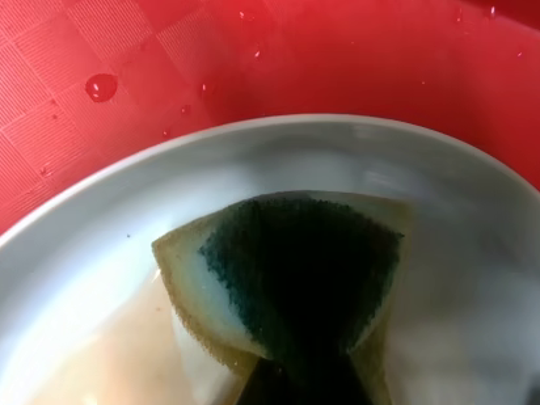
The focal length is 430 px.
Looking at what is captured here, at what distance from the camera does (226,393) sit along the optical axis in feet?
0.342

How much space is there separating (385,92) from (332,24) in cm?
2.2

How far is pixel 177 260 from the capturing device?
0.096m

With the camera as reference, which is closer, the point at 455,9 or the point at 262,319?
the point at 262,319

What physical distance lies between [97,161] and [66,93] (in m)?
0.015

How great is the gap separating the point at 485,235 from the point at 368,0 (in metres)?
0.065

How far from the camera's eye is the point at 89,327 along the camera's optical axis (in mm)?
100

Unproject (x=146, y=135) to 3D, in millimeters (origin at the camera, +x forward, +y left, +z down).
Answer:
(98, 27, -15)

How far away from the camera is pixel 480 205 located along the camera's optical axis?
100mm

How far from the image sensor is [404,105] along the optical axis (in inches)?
4.33

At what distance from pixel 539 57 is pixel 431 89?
3.6 centimetres

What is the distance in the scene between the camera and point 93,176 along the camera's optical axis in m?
0.097

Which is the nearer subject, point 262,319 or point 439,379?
point 262,319

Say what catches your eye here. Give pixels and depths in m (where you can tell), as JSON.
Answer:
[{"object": "sponge", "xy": [294, 274], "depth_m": 0.084}, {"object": "water drop", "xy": [101, 87]}]

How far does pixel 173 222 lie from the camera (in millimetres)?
98

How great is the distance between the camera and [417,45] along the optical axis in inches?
4.26

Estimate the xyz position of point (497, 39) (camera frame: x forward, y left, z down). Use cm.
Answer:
(11.3, -6.3, -4.5)
